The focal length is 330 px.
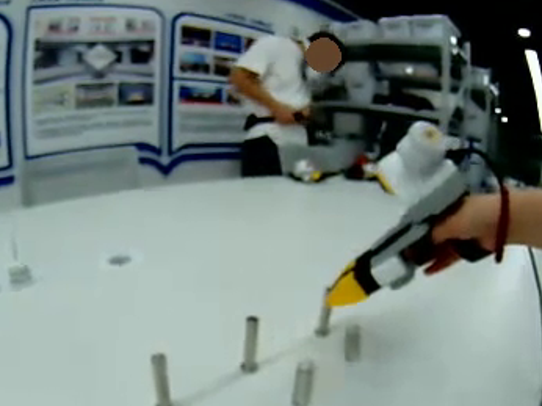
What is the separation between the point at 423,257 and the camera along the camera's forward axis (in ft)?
0.94

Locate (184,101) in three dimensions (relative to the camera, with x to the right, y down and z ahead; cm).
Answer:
(-61.2, -77.4, 233.8)

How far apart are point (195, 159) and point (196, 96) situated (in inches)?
19.29

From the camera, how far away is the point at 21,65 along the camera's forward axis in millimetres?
1499

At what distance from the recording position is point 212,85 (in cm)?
246.4

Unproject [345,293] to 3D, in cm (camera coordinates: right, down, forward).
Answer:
(7.5, 8.7, 31.5)

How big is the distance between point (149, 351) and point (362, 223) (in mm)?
679

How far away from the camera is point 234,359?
30.1cm

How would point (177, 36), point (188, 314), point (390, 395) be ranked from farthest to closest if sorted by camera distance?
point (177, 36) → point (188, 314) → point (390, 395)

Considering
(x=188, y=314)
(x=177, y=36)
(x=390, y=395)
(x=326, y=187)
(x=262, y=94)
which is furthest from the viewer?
(x=177, y=36)

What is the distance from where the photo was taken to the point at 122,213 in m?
0.79

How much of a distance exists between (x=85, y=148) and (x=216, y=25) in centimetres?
137.8

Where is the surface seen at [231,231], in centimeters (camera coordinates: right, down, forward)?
(-8.4, 5.9, 69.7)

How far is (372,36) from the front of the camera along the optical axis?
8.019ft

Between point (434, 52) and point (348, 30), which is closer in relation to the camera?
point (434, 52)

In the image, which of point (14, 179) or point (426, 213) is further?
point (14, 179)

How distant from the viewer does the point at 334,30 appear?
2.73m

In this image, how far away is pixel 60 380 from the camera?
231 millimetres

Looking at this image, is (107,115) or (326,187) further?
(107,115)

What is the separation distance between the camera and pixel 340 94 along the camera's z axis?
9.282ft

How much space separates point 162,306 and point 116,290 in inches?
3.17

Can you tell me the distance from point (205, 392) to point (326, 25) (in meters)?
3.61

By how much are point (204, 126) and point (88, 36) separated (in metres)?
1.11
